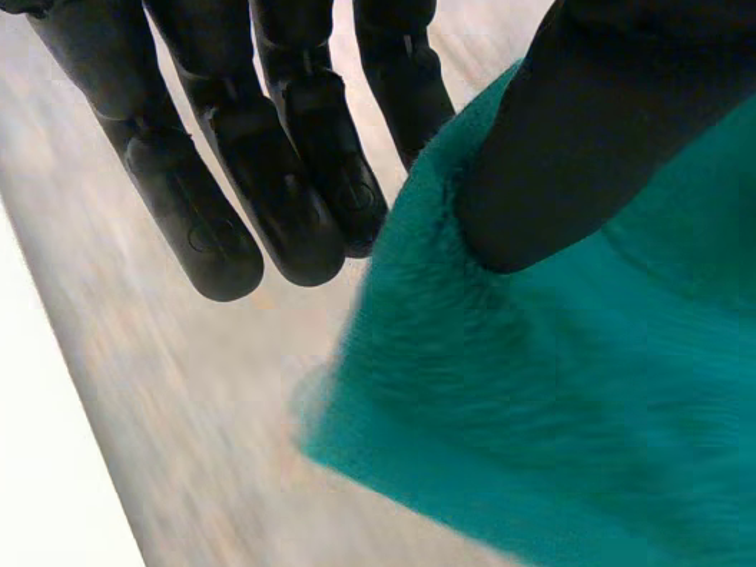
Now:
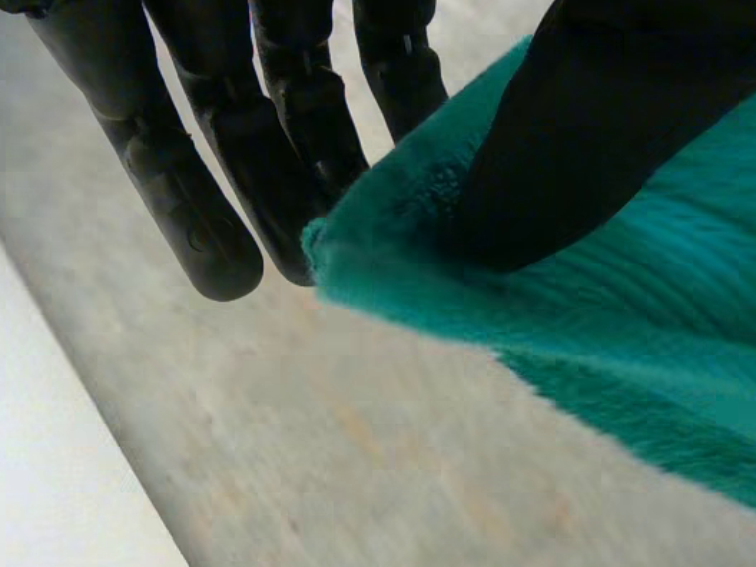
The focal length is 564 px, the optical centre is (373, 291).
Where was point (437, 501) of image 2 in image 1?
[315, 371]
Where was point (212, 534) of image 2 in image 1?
[103, 363]
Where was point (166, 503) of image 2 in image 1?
[65, 327]
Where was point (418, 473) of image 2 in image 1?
[305, 344]
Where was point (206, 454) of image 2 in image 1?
[112, 290]
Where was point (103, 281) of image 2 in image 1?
[43, 108]
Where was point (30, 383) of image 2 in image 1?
out of view
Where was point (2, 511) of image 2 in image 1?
out of view
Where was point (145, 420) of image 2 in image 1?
[59, 247]
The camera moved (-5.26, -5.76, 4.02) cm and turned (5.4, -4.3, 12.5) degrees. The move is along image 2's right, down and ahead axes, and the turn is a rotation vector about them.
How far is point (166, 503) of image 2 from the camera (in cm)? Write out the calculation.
Same point in image 1: (65, 327)
Lens distortion: small
Corrected for the turn = (65, 327) rotated by (-5.4, 4.3, -12.5) degrees = (134, 438)
Disparity in y = 438 - 503 = -65 px
Pixels from centre = 438 - 291 = 147 px
Depth = (focal length * move down - pixels from centre * move ahead) / disparity = (564 * (-5.76) - 147 * 4.02) / (-65) = (-3248.64 - 590.94) / (-65) = -3839.58 / (-65) = 59.1 cm
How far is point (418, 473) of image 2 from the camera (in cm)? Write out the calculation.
Same point in image 1: (305, 344)
Lens distortion: small
Corrected for the turn = (305, 344) rotated by (-5.4, 4.3, -12.5) degrees = (366, 406)
Disparity in y = 406 - 473 = -67 px
Pixels from centre = 406 - 291 = 115 px
Depth = (focal length * move down - pixels from centre * move ahead) / disparity = (564 * (-5.76) - 115 * 4.02) / (-67) = (-3248.64 - 462.3) / (-67) = -3710.94 / (-67) = 55.4 cm
